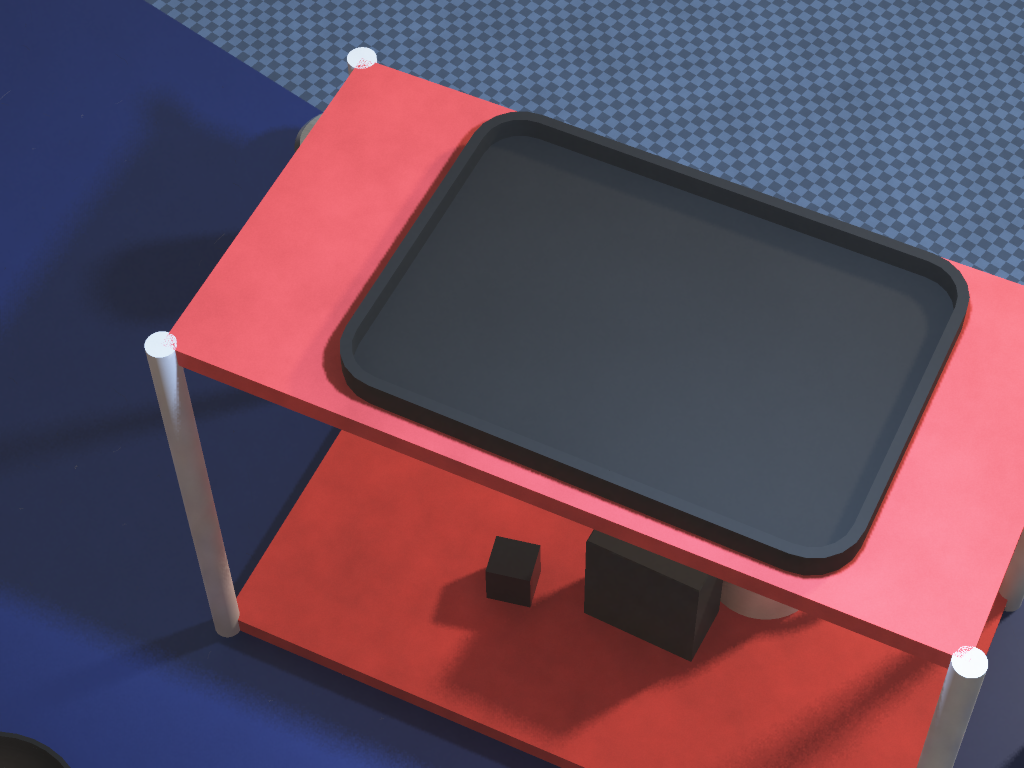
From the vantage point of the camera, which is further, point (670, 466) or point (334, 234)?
point (334, 234)

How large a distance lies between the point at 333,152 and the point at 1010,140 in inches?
69.32

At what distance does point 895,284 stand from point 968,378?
0.069 metres

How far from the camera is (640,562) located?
131.5cm

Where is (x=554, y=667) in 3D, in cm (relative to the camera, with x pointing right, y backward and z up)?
(2.7, -137.5, -17.9)

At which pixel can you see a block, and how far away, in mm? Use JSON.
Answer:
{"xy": [513, 571], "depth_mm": 1377}

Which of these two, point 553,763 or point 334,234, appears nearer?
point 334,234

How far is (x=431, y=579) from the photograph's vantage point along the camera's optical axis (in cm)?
141.3

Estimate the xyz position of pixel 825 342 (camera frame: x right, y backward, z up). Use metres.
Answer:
(0.166, -1.153, 0.022)

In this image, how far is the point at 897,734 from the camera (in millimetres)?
1345

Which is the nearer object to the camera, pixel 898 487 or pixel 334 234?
pixel 898 487

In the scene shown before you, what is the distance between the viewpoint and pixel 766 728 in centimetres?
134.8

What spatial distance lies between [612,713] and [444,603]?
0.433 ft

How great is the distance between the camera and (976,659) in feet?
3.433

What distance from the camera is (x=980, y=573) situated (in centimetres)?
107.4

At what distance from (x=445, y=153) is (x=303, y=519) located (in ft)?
1.037

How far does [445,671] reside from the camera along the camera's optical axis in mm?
1374

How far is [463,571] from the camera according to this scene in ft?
4.645
